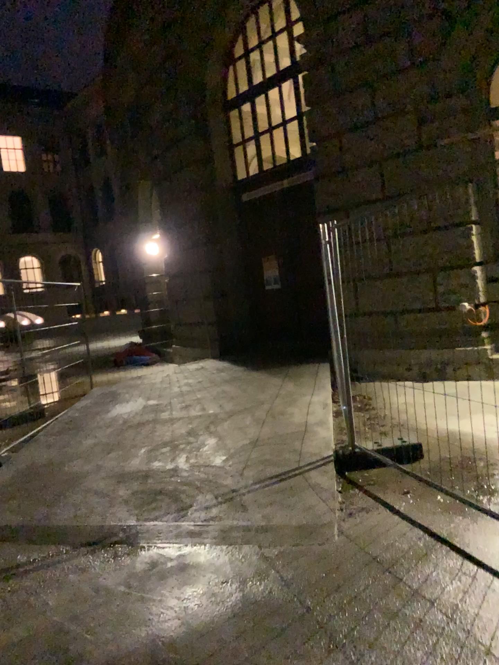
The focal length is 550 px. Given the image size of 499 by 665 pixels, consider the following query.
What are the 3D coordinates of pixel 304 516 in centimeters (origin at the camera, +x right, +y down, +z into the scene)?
(35, 121, 350)

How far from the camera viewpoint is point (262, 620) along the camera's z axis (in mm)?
2441

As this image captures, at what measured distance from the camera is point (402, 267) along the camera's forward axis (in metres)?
3.53

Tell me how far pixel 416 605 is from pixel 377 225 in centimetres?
235

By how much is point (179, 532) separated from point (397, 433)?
1596 millimetres

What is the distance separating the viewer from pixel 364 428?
4.42 metres

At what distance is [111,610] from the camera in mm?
2654

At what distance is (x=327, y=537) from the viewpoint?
3.21m

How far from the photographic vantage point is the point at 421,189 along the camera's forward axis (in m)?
3.23

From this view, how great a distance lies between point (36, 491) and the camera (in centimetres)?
443

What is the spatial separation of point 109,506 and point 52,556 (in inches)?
26.8

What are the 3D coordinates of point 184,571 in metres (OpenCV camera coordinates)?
(-0.34, 1.32, 2.97)

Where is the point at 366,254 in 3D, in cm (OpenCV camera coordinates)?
(85, -51, 399)

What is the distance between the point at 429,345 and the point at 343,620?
65.4 inches

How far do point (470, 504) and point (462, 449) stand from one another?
31 centimetres

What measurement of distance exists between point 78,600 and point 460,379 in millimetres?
2336

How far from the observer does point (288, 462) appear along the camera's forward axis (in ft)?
14.6

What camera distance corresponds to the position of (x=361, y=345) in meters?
4.22
